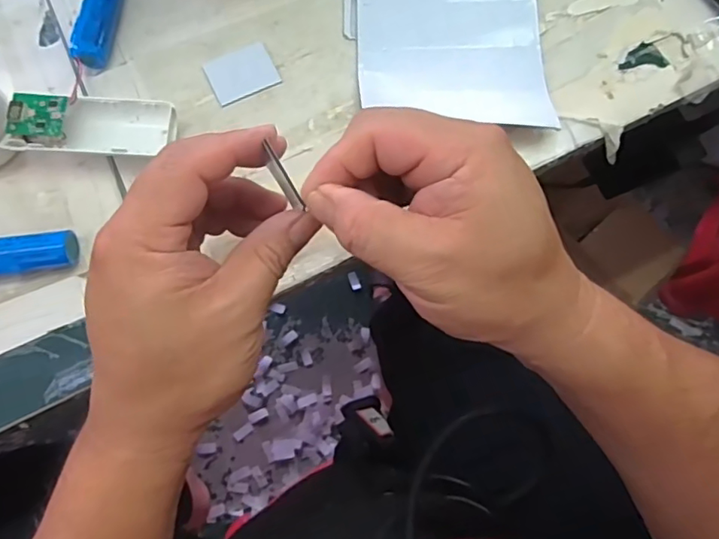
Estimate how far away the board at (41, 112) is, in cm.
33.7
